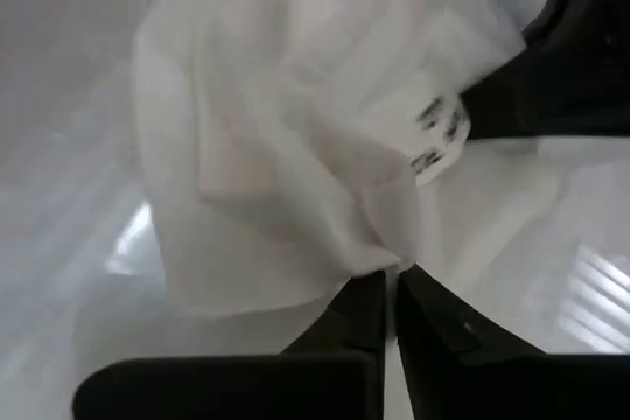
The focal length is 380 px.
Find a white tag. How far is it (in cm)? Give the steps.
Position in the image: (417, 121)
Edges: (393, 93), (457, 159)
Apparent span = √((457 - 393)² + (159 - 93)²) = 92 px
Real span ≈ 4.1 cm
Distance from the camera = focal length × real span / apparent span = 380 × 4.1 / 92 = 16.9 cm
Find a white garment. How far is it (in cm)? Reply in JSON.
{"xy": [287, 198], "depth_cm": 13.2}
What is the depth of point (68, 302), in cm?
12.8
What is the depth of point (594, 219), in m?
0.22
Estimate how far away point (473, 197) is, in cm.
18.6
